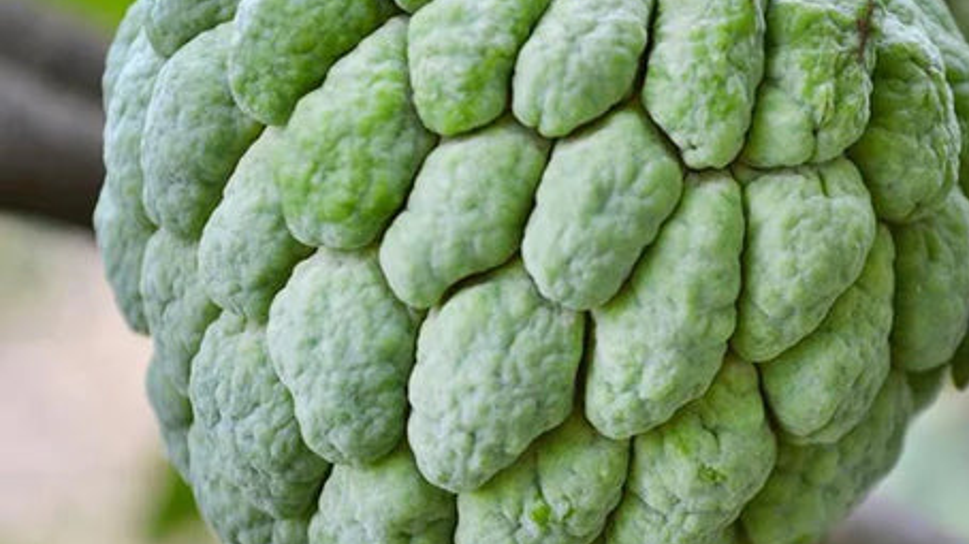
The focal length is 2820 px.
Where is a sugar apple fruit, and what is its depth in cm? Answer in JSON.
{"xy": [532, 222], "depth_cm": 24.1}
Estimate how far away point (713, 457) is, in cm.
24.9
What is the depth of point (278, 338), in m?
0.250
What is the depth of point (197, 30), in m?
0.257
